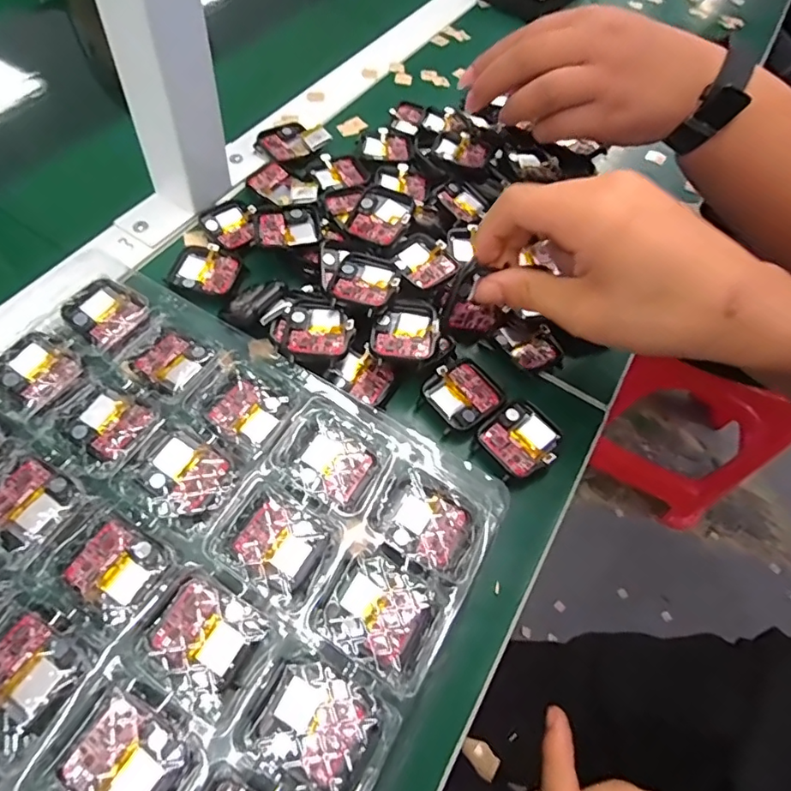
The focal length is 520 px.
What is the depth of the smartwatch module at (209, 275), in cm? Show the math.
Edge pixels: (174, 264), (237, 282)
True span ≈ 4.2 cm
Span in pixels = √((237 - 174)² + (282 - 264)²) = 66 px
Depth = focal length · true span / span in pixels = 520 · 4.2 / 66 = 33.1 cm
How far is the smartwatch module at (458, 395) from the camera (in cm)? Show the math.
Edge pixels: (436, 368), (484, 419)
True span ≈ 4.1 cm
Span in pixels = √((484 - 436)² + (419 - 368)²) = 70 px
Depth = focal length · true span / span in pixels = 520 · 4.1 / 70 = 30.5 cm
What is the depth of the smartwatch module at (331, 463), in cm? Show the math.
Edge pixels: (302, 448), (366, 483)
True span ≈ 3.8 cm
Span in pixels = √((366 - 302)² + (483 - 448)²) = 73 px
Depth = focal length · true span / span in pixels = 520 · 3.8 / 73 = 27.1 cm
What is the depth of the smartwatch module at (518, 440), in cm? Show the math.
Edge pixels: (495, 414), (546, 467)
True span ≈ 4.1 cm
Span in pixels = √((546 - 495)² + (467 - 414)²) = 74 px
Depth = focal length · true span / span in pixels = 520 · 4.1 / 74 = 28.8 cm
